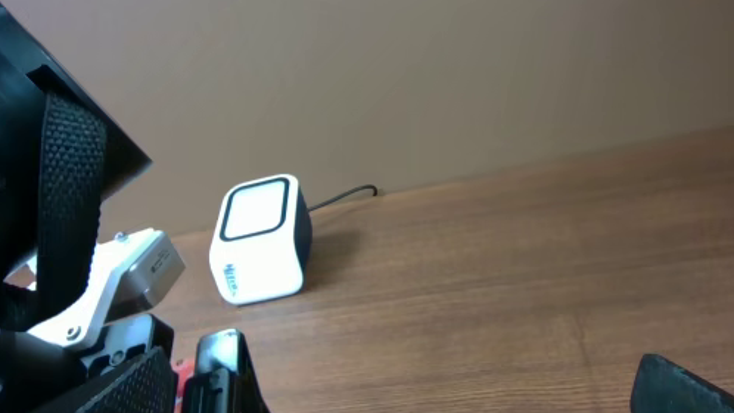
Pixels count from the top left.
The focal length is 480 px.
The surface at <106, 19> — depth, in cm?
Around 59.5 cm.
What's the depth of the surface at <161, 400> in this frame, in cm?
Around 9.5 cm.
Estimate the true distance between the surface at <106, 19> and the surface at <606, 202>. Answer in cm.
Around 61.4 cm.
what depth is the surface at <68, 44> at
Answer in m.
Around 0.617 m.
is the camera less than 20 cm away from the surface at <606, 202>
No.
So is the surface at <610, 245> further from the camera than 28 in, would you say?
No.
